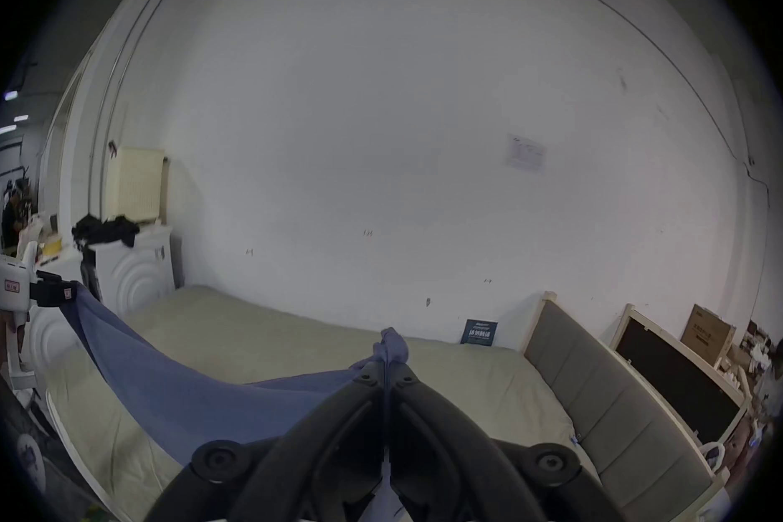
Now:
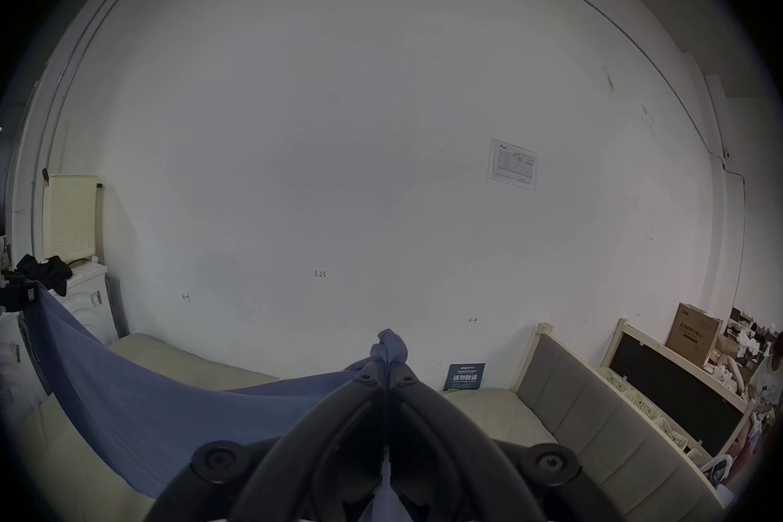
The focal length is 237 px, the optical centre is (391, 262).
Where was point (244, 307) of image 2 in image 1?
[302, 259]
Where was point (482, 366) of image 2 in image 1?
[495, 325]
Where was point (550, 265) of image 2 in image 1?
[556, 241]
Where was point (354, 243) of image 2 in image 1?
[395, 211]
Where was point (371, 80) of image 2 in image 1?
[410, 85]
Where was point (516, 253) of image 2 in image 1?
[526, 227]
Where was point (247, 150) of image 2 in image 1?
[311, 137]
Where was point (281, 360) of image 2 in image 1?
[327, 305]
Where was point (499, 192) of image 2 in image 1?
[511, 177]
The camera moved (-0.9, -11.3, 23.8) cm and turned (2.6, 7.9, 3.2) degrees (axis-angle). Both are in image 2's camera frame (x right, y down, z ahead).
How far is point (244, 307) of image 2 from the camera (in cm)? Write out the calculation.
Same point in image 1: (302, 259)
Lens distortion: too large to triangulate
Depth: about 81.7 cm
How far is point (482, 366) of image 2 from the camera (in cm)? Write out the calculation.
Same point in image 1: (495, 325)
Lens distortion: too large to triangulate
Depth: about 96.4 cm
